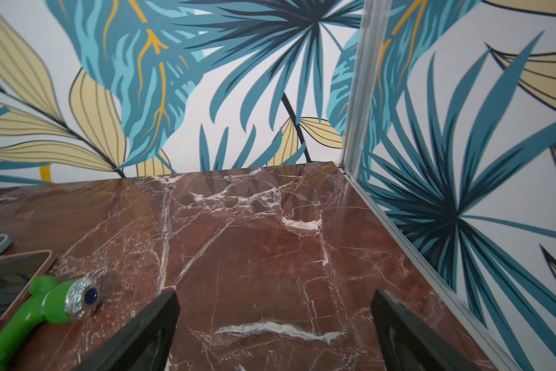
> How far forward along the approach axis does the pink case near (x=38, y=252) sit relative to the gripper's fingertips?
15.0 cm along the approach axis.
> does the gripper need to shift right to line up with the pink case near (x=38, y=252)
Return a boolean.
False
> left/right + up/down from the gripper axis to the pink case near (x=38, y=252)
The gripper should go 32.3 cm left and 11.7 cm down.
